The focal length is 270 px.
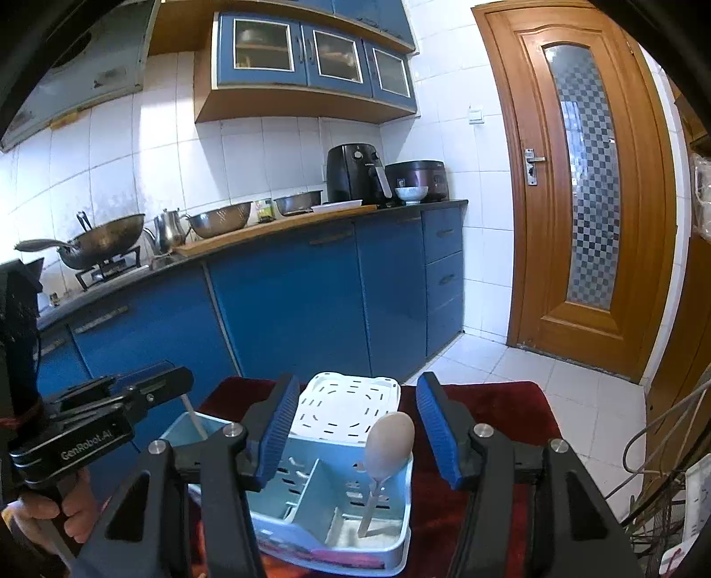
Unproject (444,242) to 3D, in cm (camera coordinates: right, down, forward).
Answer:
(41.8, -31.9, 123.0)

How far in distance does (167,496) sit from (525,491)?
12.35 inches

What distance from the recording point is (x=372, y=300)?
3.181 feet

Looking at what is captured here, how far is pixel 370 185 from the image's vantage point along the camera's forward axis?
3.480 ft

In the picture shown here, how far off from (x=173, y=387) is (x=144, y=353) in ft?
1.645

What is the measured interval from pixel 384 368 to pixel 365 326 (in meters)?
0.240

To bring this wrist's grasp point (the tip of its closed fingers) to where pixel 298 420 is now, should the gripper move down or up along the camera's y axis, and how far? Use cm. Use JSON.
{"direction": "down", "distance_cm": 7.7}

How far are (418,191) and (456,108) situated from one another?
0.607 meters

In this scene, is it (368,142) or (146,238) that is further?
(368,142)

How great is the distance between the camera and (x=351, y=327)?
3.042ft

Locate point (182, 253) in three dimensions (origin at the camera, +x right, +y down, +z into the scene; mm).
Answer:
(-422, -135, 555)

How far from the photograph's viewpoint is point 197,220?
0.674m

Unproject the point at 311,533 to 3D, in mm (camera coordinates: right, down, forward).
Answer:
(-24, 121, 109)

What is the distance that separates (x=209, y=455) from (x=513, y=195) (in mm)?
1410

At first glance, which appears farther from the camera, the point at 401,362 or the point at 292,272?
the point at 401,362

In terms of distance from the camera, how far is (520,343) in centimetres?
131.9

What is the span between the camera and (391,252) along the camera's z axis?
98.7cm

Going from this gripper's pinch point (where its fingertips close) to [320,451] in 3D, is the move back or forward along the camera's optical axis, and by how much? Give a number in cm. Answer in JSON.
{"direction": "forward", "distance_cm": 4.0}

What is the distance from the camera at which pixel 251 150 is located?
3.270 ft

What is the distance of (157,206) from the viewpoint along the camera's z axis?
0.791 m

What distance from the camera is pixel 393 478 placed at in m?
0.156

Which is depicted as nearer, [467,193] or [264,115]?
[264,115]

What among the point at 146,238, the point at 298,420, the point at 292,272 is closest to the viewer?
the point at 298,420

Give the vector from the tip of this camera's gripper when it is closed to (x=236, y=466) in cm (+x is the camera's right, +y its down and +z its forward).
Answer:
(-3.5, 0.8, -6.6)

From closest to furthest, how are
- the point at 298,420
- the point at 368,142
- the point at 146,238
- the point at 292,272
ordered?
the point at 298,420 → the point at 292,272 → the point at 146,238 → the point at 368,142

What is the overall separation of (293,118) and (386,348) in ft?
3.864

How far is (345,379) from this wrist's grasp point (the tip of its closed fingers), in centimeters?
19.2
